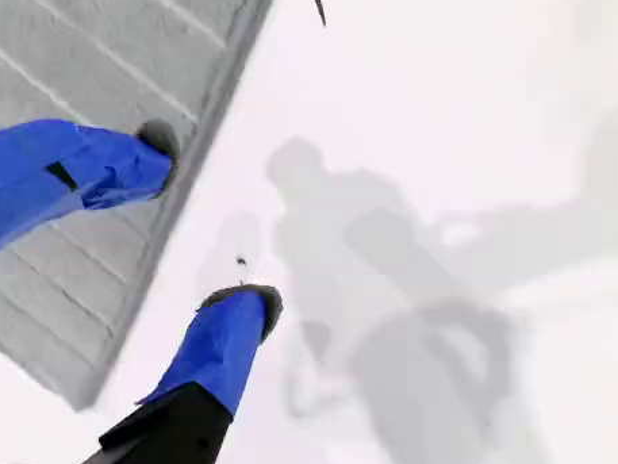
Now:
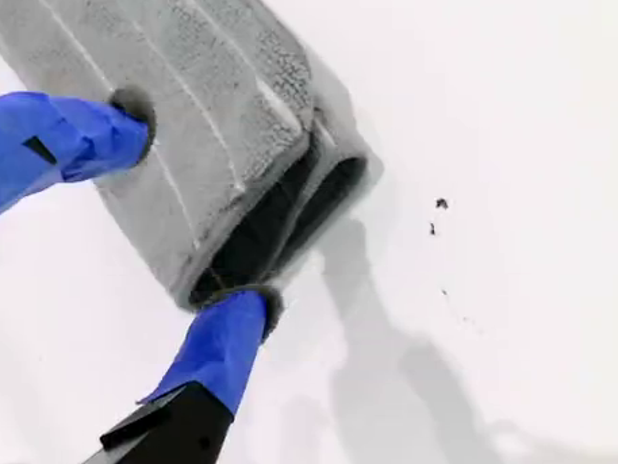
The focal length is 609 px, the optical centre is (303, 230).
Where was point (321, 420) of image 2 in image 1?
hidden
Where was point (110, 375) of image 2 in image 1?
[27, 423]
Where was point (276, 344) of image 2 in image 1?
[150, 384]
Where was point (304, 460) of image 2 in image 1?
out of view
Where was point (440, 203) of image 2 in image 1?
[240, 260]
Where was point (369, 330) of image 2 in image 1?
hidden
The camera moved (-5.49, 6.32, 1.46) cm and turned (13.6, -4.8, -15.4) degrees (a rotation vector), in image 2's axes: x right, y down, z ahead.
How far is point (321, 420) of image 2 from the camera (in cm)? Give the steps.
Same point in image 1: hidden, so can't triangulate
Depth by eye ≈ 21.2 cm
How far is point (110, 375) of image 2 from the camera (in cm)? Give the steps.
Same point in image 1: (27, 423)
Lens distortion: small
Without the rotation = (27, 423) rotated by (-13.6, 4.8, 15.4) degrees = (1, 503)
Parallax in y = 503 - 375 = 128 px
Pixels from centre = 503 - 230 = 273 px
Depth = (focal length * move down - pixels from centre * move ahead) / parallax = (609 * 6.32 - 273 * 1.46) / 128 = (3848.88 - 398.58) / 128 = 3450.3 / 128 = 27.0 cm
